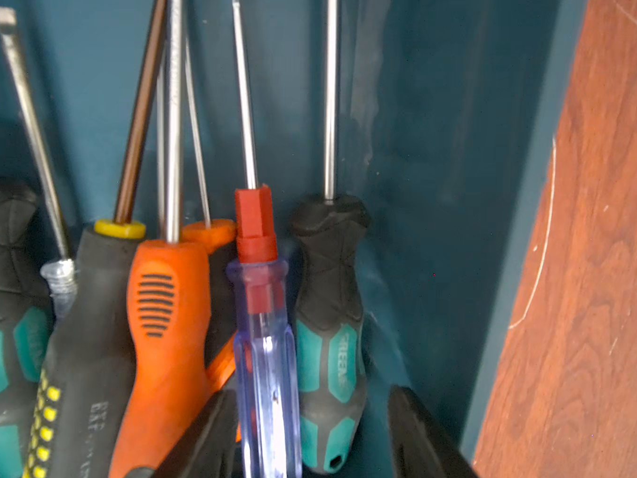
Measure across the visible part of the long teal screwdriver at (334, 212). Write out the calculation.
Physical size ≈ 2.5 cm
Endpoints: (294, 211), (367, 213)
Size in the image = √((367 - 294)² + (213 - 211)²) = 73 px
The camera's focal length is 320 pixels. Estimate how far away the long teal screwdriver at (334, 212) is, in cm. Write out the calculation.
Depth = focal length × physical size / size in the image = 320 × 2.5 / 73 = 11.0 cm
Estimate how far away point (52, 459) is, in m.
0.088
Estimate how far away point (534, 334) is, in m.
0.166
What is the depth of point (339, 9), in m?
0.104
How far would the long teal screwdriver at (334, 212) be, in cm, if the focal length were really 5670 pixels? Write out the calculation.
Depth = focal length × physical size / size in the image = 5670 × 2.5 / 73 = 194.2 cm
